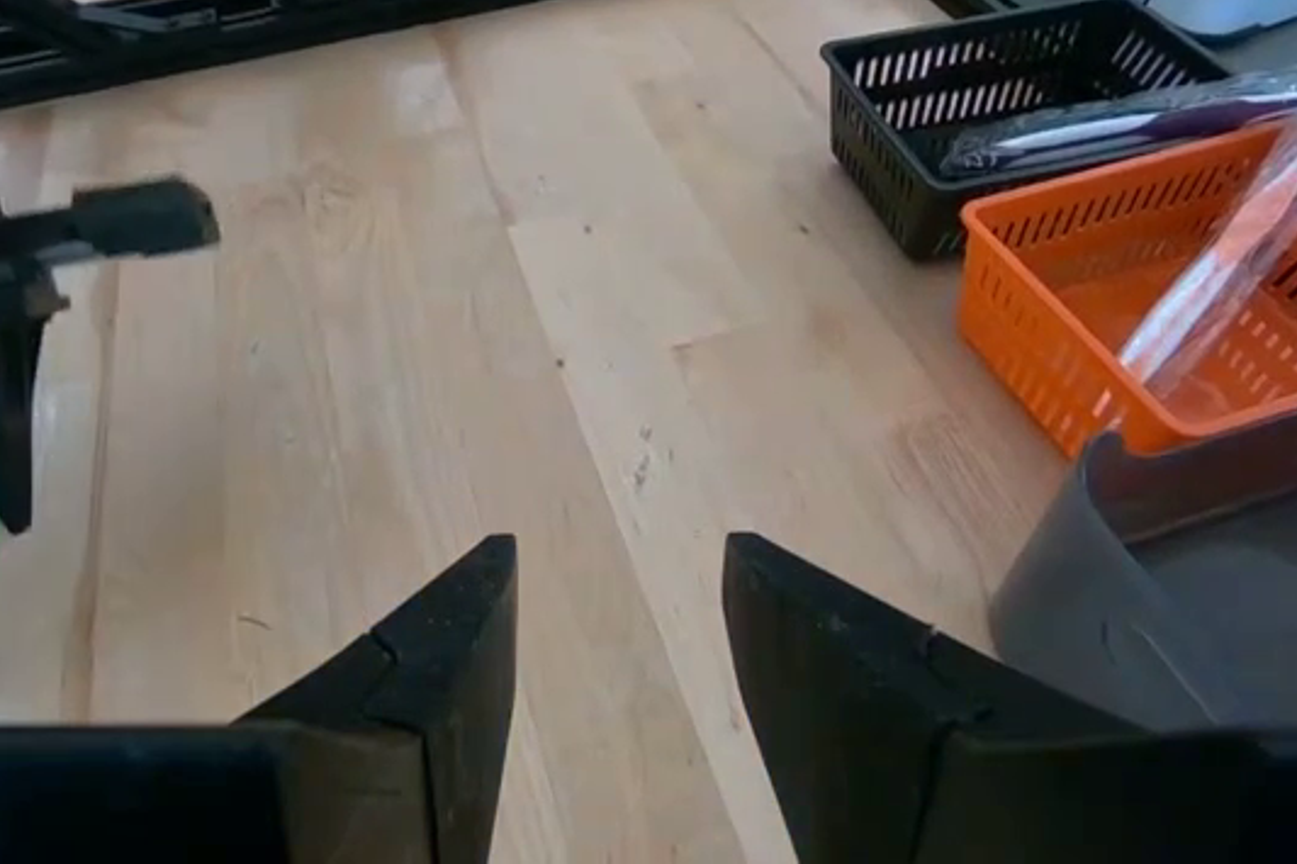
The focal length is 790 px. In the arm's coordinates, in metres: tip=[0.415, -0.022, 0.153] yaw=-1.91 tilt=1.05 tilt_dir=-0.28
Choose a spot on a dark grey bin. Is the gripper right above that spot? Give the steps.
Dark grey bin: pixel (1157, 597)
Where the gripper would land: (629, 823)
Gap right in the picture ≈ 0.121 m
Gap up in the picture ≈ 0.028 m
Picture right, in the arm's axes = (cos(yaw), sin(yaw)) = (cos(-1.91), sin(-1.91)) = (-0.333, -0.943)
Picture up, in the arm's axes = (-sin(yaw), cos(yaw)) = (0.943, -0.333)
Move = gap right × picture right + gap up × picture up = 0.121 × (-0.333, -0.943) + 0.028 × (0.943, -0.333) = (-0.014, -0.123) m
Goal = tip + move = (0.415, -0.022) + (-0.014, -0.123) = (0.401, -0.145) m
Distance to move = √((-0.014)² + (-0.123)²) = 0.124 m
Lined up (within 0.02 m)? 0.124 ≥ 0.02, so no
